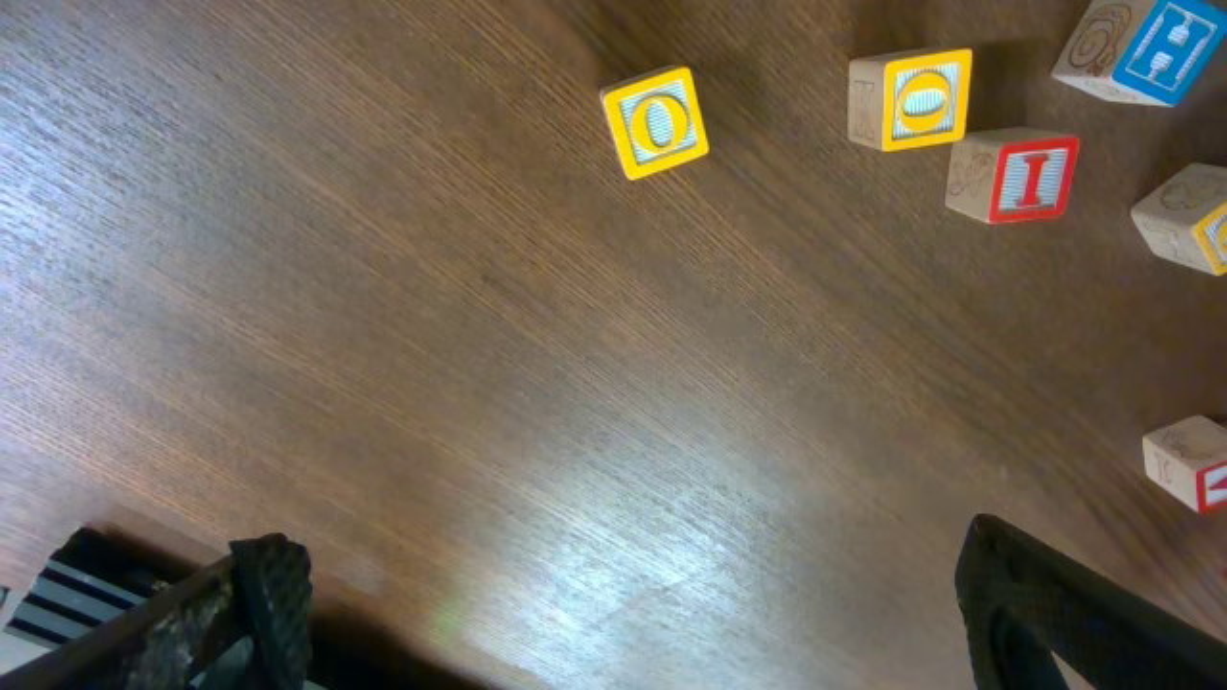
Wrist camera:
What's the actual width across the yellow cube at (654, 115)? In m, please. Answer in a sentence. The estimated width of the yellow cube at (654, 115) is 0.030 meters.
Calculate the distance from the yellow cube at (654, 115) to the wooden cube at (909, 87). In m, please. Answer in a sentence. The distance separating the yellow cube at (654, 115) and the wooden cube at (909, 87) is roughly 0.088 meters.
